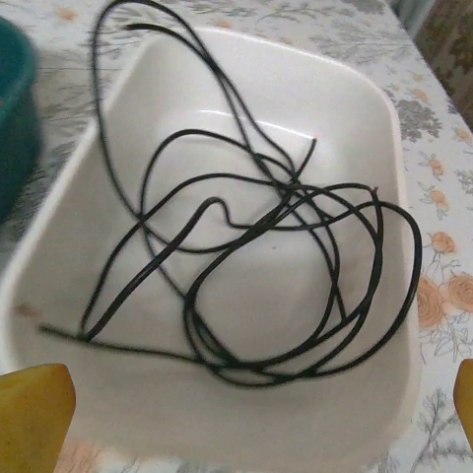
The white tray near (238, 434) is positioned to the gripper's left.
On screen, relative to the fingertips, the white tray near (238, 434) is lower.
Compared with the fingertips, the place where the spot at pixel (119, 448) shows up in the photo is lower.
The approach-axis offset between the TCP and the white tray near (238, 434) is 5.6 cm.
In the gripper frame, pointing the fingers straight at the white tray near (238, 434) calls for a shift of 1.1 cm to the left and 9.1 cm down.
